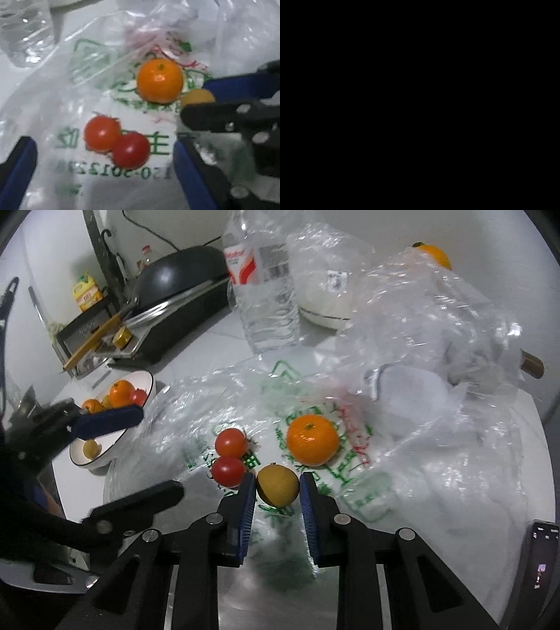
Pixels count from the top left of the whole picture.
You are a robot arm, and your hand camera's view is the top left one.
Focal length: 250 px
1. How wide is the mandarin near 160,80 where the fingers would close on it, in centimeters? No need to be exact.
4 centimeters.
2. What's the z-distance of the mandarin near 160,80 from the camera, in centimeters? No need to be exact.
20 centimeters.
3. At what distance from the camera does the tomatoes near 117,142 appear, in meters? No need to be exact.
0.17 meters.
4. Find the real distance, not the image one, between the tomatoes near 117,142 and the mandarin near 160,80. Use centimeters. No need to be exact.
6 centimeters.
